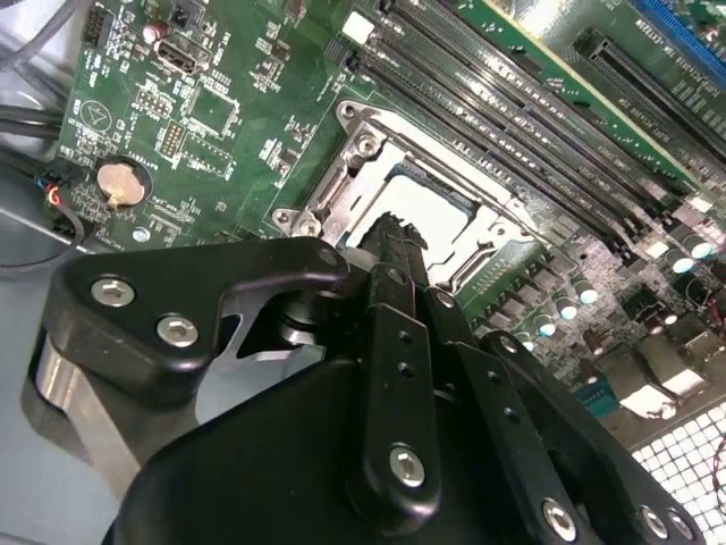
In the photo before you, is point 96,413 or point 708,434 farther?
point 708,434

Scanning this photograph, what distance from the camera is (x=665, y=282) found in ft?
0.699

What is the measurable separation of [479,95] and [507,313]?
10.6cm

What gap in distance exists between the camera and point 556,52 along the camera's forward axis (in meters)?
0.159

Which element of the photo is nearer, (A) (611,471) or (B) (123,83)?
(A) (611,471)

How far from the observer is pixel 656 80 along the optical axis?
0.156m

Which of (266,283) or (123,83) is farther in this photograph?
(123,83)

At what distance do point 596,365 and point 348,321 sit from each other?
0.625 ft

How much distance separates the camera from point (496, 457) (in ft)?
0.238

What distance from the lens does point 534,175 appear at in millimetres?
183

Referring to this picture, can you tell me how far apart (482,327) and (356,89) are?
128mm

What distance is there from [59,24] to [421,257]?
0.125 metres

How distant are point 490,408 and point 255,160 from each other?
144mm

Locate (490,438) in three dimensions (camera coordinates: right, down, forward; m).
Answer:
(0.022, 0.028, 0.076)

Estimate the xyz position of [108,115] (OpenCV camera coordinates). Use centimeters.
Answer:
(-10.2, -6.3, 18.0)

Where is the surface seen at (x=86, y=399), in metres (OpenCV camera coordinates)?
(-0.041, 0.019, 0.067)

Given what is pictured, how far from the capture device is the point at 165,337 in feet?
0.222

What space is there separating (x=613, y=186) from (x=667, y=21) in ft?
0.205

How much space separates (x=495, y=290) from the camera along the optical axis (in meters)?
0.220

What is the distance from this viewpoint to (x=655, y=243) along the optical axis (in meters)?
0.180

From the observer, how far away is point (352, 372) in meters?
0.085

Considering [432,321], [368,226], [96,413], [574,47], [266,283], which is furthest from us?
[368,226]

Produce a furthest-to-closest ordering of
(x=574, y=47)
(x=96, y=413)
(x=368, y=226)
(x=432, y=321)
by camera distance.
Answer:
1. (x=368, y=226)
2. (x=574, y=47)
3. (x=432, y=321)
4. (x=96, y=413)
